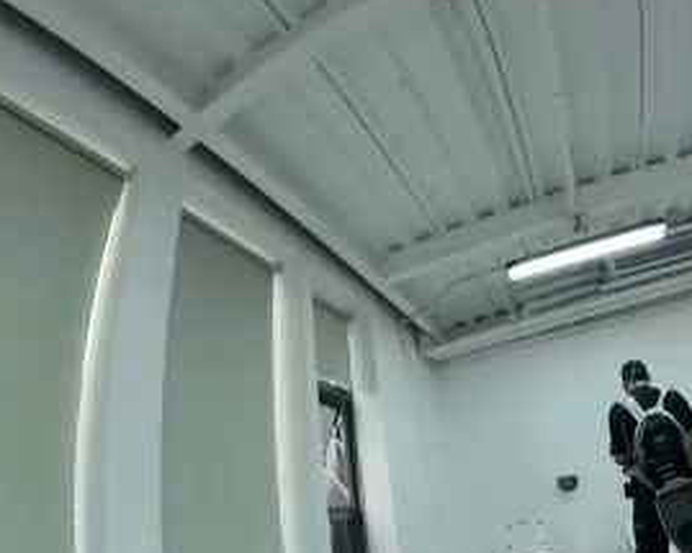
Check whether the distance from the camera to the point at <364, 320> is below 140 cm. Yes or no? No.
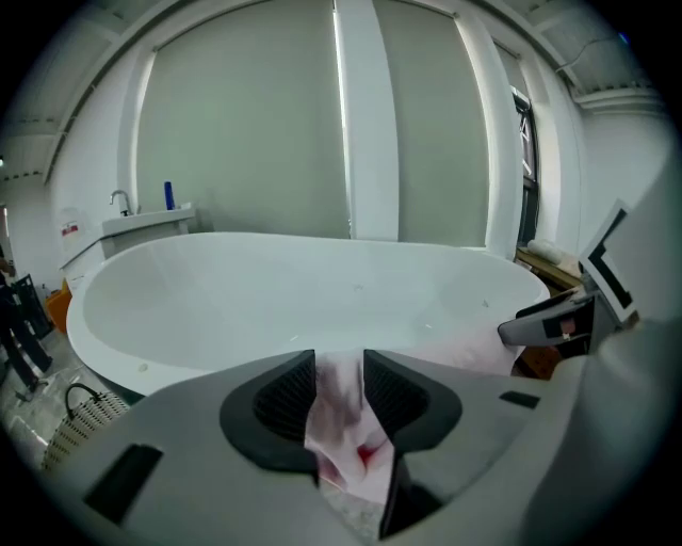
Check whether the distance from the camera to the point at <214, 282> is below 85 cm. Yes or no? Yes.
